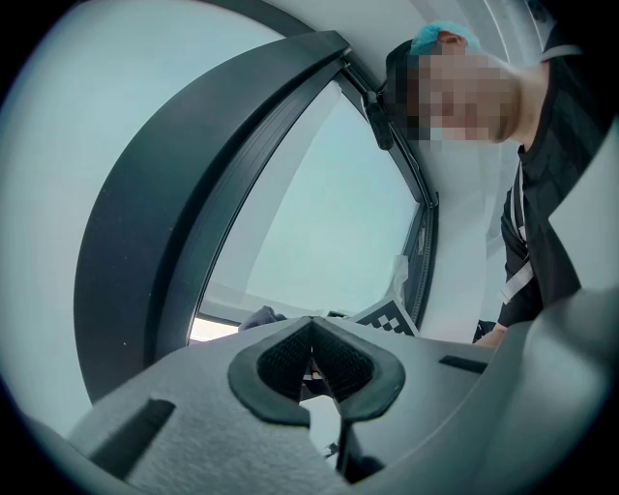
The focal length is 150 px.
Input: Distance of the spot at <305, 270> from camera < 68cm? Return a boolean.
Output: true
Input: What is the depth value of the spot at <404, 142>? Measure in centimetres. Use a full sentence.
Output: The picture puts the spot at <404, 142> at a depth of 42.5cm.
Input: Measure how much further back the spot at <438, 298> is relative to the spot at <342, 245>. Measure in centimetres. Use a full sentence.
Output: The camera's distance to the spot at <438, 298> is greater than its distance to the spot at <342, 245> by 9.1cm.
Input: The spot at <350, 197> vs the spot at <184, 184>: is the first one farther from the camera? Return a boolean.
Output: true
